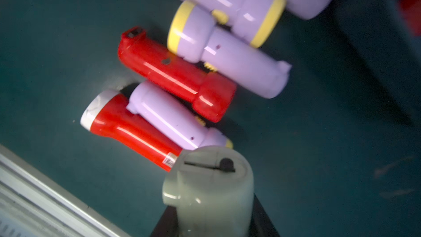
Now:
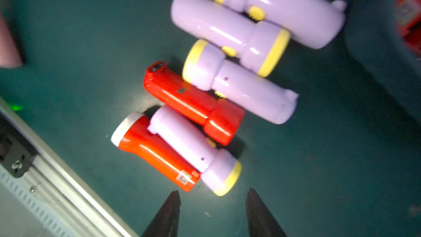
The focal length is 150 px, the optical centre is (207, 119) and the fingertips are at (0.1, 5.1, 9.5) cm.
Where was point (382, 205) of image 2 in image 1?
[354, 170]
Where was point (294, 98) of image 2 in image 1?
[287, 69]
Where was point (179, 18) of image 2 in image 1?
out of view
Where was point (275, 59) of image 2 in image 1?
[270, 27]
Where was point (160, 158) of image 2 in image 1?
[142, 141]
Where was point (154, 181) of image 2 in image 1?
[135, 169]
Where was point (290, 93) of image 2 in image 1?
[283, 64]
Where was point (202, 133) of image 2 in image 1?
[191, 112]
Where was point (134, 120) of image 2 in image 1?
[108, 99]
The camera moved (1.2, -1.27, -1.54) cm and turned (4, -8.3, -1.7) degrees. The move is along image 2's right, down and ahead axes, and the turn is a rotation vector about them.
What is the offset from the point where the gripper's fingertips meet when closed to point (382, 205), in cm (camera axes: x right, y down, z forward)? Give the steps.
In image 1: (354, 170)
Lens distortion: small
Corrected for the turn = (354, 170) rotated by (-4, 8.3, 1.7) degrees = (408, 198)
Shift in x = 408 - 382 = 26 px
Pixels from centre = 408 - 207 = 201 px
Depth = (focal length * move right - pixels from centre * move ahead) / shift = (150 * 1.2 - 201 * (-1.54)) / 26 = (180 - (-309.54)) / 26 = 489.54 / 26 = 18.8 cm
Right of the camera: about 22.0 cm
Down from the camera: about 10.1 cm
Offset = (right, down, depth) - fingertips = (22.0, 10.1, 18.8) - (0.1, 5.1, 9.5) = (21.9, 5.0, 9.3) cm
Is that point where the fingertips would close? no
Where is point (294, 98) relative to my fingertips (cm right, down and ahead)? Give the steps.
In image 1: (287, 69)
Lens distortion: small
Corrected for the turn = (287, 69) rotated by (-4, 8.3, 1.7) degrees = (317, 79)
Shift in x = 317 - 294 = 23 px
Pixels from centre = 317 - 207 = 110 px
Depth = (focal length * move right - pixels from centre * move ahead) / shift = (150 * 1.2 - 110 * (-1.54)) / 23 = (180 - (-169.4)) / 23 = 349.4 / 23 = 15.2 cm
Right of the camera: about 8.9 cm
Down from the camera: about -2.0 cm
Offset = (right, down, depth) - fingertips = (8.9, -2.0, 15.2) - (0.1, 5.1, 9.5) = (8.8, -7.1, 5.7) cm
Is that point where the fingertips would close? no
